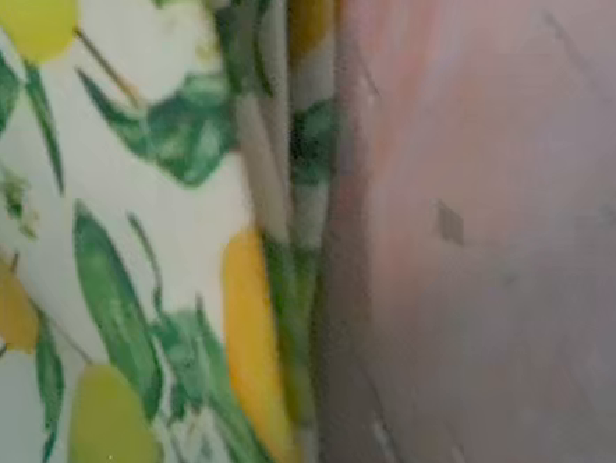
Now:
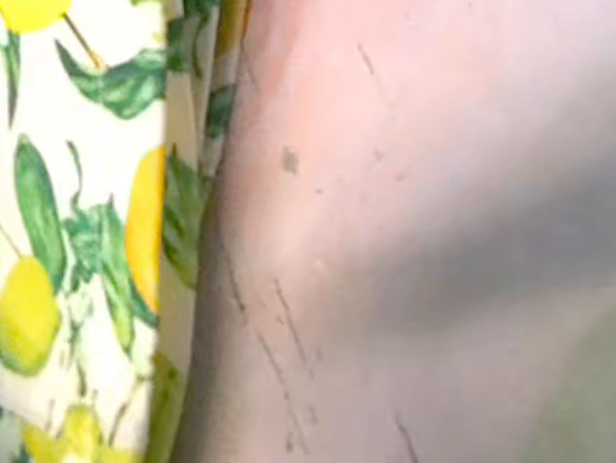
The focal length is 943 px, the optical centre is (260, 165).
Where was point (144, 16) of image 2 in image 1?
[177, 22]
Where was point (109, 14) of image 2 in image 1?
[130, 23]
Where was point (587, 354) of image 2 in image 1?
out of view
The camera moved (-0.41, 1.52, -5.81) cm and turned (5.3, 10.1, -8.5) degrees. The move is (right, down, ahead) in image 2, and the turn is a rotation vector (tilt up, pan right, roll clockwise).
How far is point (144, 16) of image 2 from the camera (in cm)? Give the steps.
Match in image 1: (177, 22)
Lens distortion: small, but non-square pixels can throw off triangulation
Depth by eye ≈ 13.8 cm
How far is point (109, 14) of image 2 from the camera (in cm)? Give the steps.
Match in image 1: (130, 23)
Lens distortion: small, but non-square pixels can throw off triangulation
Depth by eye ≈ 14.2 cm
